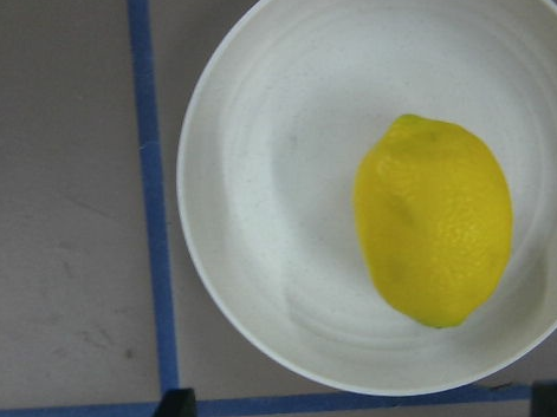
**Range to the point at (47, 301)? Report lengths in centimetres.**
Depth: 28.5 cm.

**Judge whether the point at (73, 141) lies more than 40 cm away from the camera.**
no

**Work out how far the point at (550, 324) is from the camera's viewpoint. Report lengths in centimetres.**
Approximately 25.1 cm.

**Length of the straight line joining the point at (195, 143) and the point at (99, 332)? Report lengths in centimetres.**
About 11.4 cm, straight-line.

